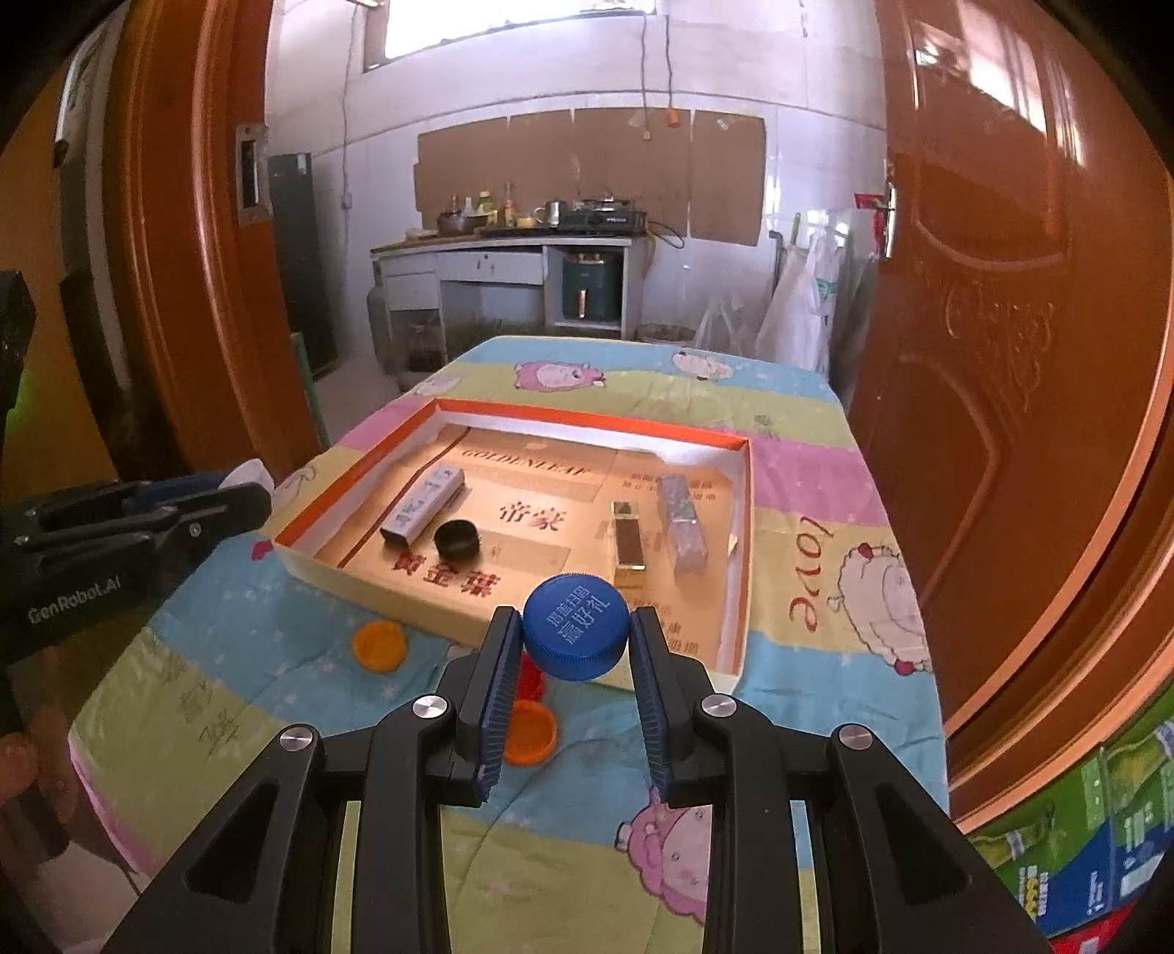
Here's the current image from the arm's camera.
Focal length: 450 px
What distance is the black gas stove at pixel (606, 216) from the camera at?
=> about 56.1 inches
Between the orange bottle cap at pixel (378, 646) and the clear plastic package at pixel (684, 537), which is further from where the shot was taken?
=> the clear plastic package
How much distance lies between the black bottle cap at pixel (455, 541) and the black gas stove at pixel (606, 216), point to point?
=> about 62.0 inches
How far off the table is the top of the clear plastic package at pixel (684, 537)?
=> about 1.0 inches
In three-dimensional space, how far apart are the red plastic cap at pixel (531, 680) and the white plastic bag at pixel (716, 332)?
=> about 51.6 inches
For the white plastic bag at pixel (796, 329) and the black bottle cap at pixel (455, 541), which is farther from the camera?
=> the white plastic bag
